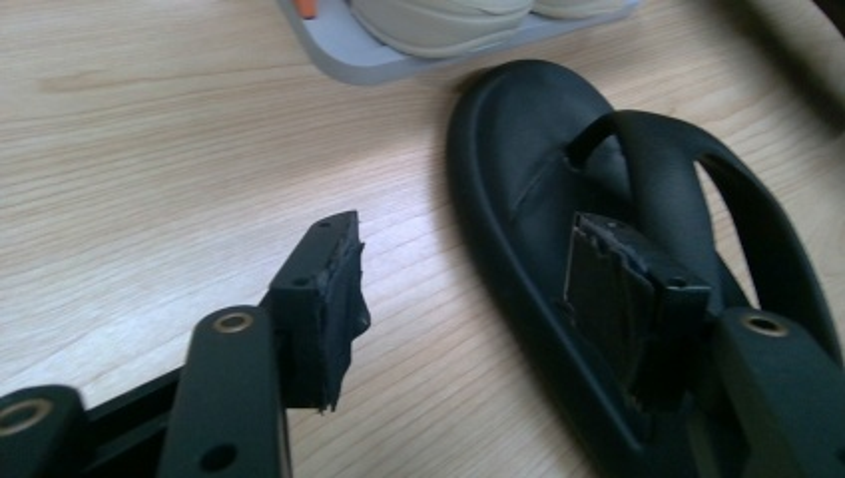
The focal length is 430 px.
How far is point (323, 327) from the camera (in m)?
0.075
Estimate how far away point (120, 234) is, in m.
0.145
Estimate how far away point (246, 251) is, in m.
0.156
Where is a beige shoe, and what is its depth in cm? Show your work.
Pixel: (433, 28)
Endpoints: (367, 28), (517, 28)
Span in pixels = 517 - 367 = 150 px
Actual span ~ 6.8 cm
Depth = focal length * actual span / span in pixels = 430 * 6.8 / 150 = 19.5 cm
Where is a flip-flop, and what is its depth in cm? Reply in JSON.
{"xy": [555, 156], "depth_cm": 20.1}
